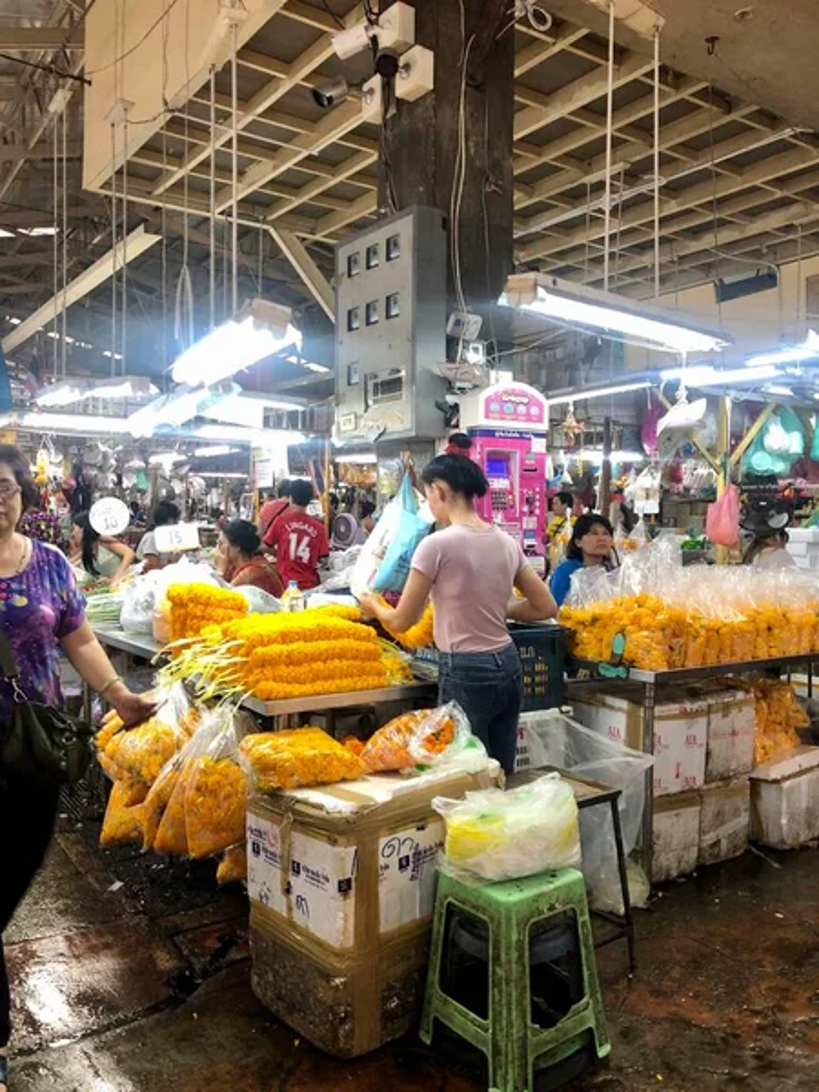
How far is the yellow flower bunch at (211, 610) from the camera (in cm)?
407.4
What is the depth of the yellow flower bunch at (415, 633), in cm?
402.3
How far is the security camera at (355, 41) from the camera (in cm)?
519.5
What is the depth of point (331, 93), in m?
5.848
